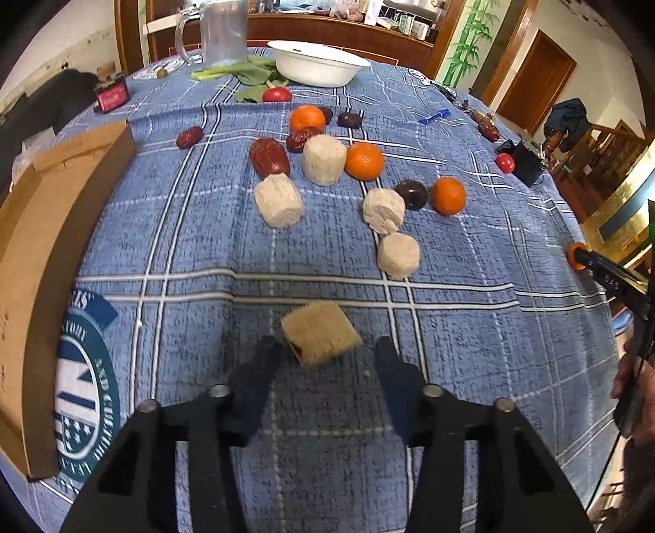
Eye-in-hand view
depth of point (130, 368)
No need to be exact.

about 103mm

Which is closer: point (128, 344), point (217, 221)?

point (128, 344)

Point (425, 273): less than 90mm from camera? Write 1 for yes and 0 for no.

0

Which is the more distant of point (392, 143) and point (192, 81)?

point (192, 81)

